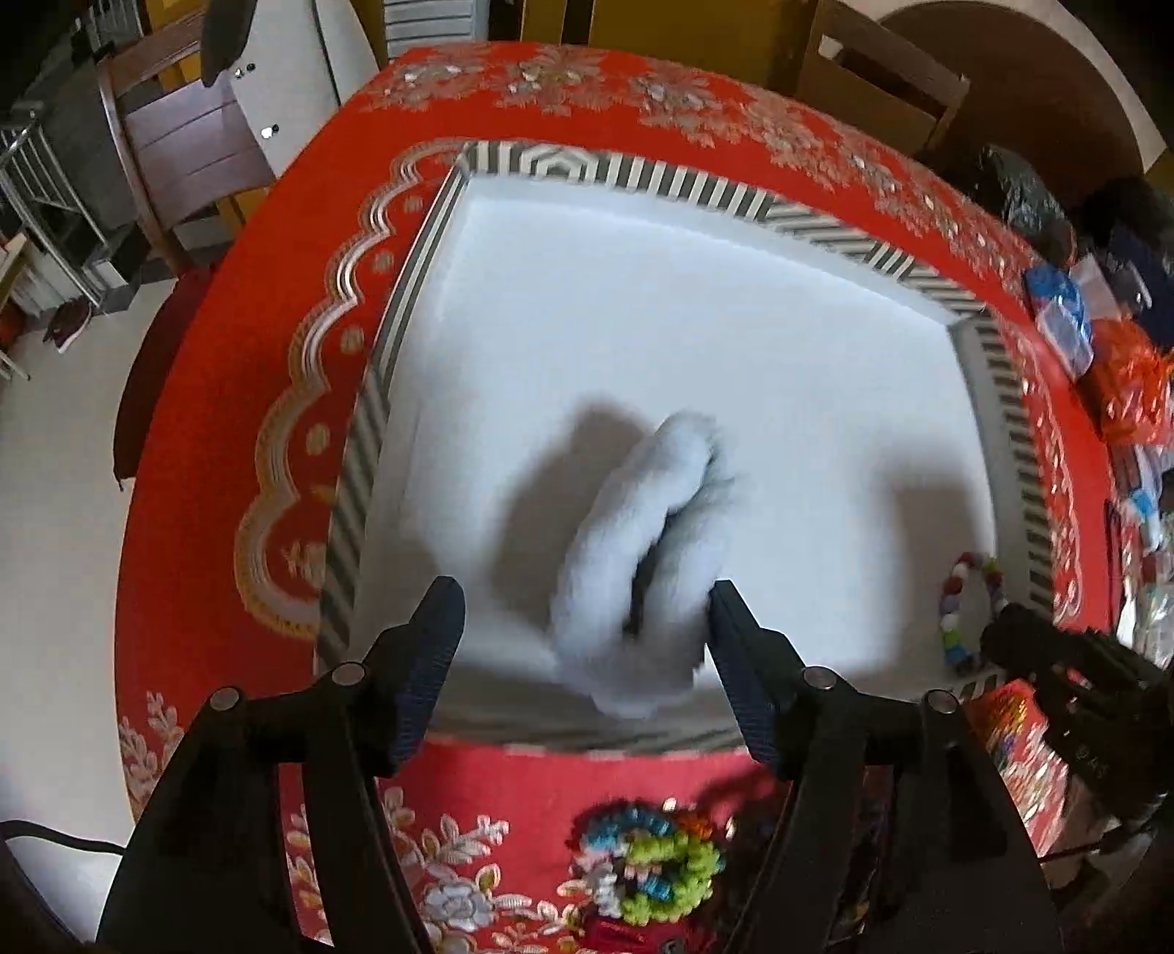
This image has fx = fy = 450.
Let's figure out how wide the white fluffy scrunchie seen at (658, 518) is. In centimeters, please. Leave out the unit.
3.8
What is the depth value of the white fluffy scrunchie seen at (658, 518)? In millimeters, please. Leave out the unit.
112
